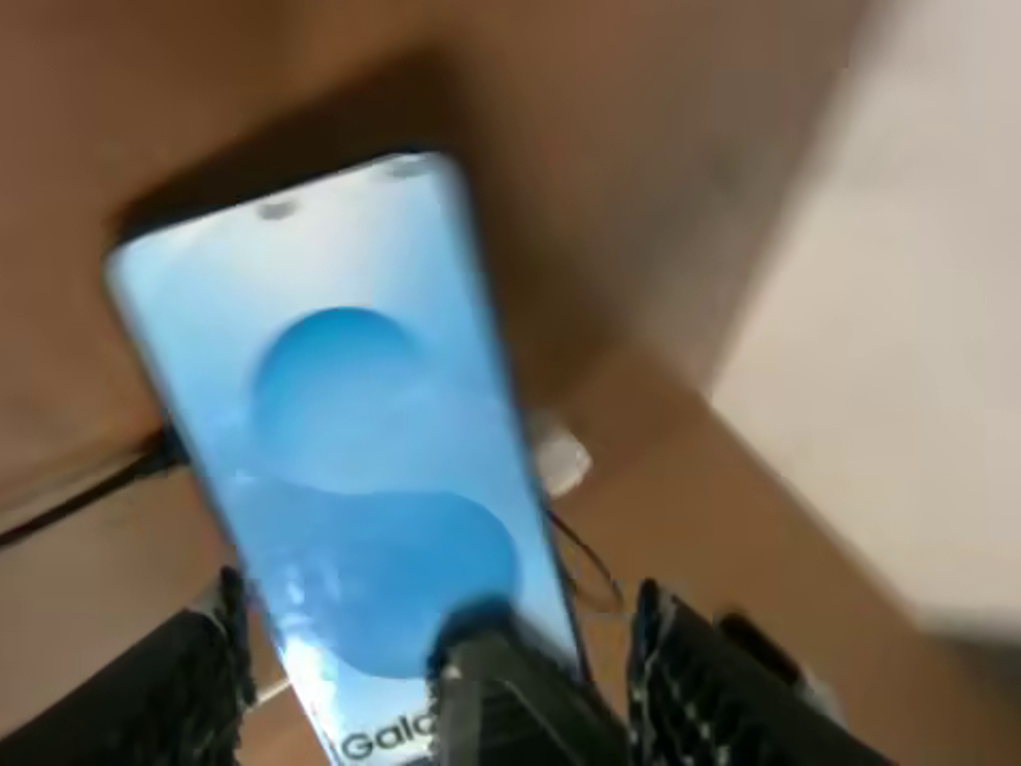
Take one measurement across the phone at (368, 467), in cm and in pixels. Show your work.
Actual size ≈ 7.6 cm
Edges: (220, 516), (520, 419)
Size in pixels = √((520 − 220)² + (516 − 419)²) = 315 px
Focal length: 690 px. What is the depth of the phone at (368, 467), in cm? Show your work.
Distance from the camera = focal length × actual size / size in pixels = 690 × 7.6 / 315 = 16.6 cm
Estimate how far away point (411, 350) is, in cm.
16.1
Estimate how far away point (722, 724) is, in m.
0.064
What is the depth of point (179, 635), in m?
0.078
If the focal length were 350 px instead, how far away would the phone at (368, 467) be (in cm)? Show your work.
Distance from the camera = focal length × actual size / size in pixels = 350 × 7.6 / 315 = 8.4 cm
